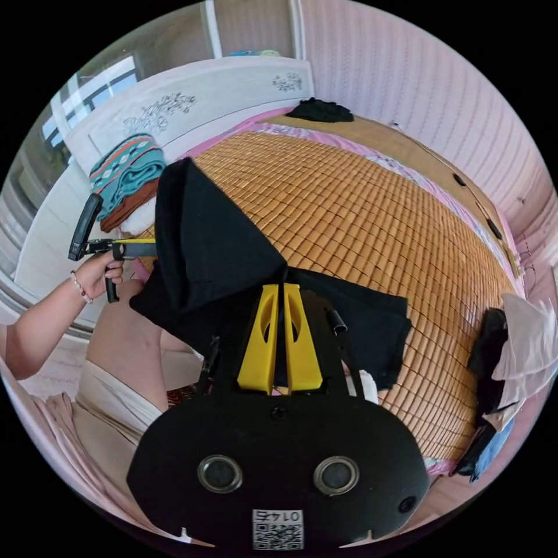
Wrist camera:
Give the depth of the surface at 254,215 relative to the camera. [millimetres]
Approximately 493 millimetres
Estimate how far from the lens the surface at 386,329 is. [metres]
Approximately 0.323 metres
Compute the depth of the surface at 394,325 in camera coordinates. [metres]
Approximately 0.324 metres
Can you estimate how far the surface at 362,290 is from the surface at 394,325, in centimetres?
Approximately 11.5 centimetres
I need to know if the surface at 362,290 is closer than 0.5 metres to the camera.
Yep
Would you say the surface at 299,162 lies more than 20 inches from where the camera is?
Yep
